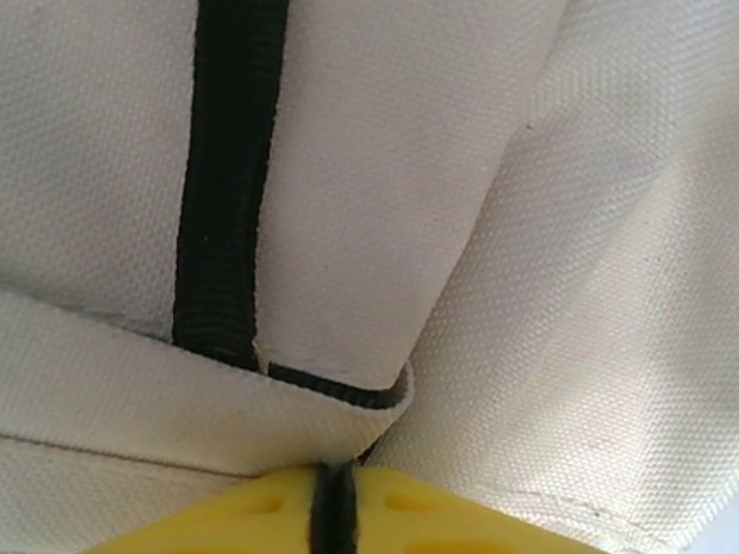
1. The bag at 34,150 — depth?
(A) 0.03 m
(B) 0.07 m
(B)
2. Give me the direct distance from the spot at pixel 318,401 to the bag at 34,150.
(A) 0.07 m
(B) 0.04 m
(B)
3. Tell me the distance from the camera to the black strap at 230,116.
(A) 0.07 m
(B) 0.04 m
(A)
4. Find the distance between the black strap at 230,116 and the spot at pixel 146,289.
(A) 0.04 m
(B) 0.02 m
(B)
